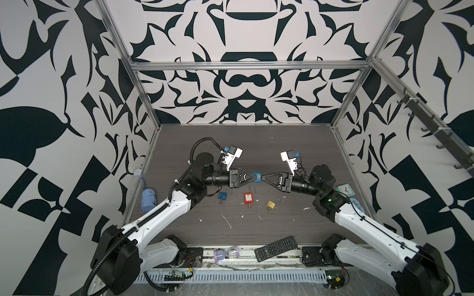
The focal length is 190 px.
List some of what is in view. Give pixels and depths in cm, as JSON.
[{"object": "brass padlock", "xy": [271, 204], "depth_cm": 89.9}, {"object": "black remote control", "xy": [262, 253], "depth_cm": 75.6}, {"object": "teal alarm clock", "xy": [346, 189], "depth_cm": 93.0}, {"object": "clear safety glasses", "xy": [233, 252], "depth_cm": 75.9}, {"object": "white slotted cable duct", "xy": [186, 276], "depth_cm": 71.6}, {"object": "red safety padlock", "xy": [248, 197], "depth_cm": 89.8}]
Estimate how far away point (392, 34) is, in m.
0.826
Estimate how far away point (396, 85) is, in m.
0.769
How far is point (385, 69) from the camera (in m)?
0.842
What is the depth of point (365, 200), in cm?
96.2
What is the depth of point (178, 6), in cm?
76.7
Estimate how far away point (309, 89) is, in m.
1.087
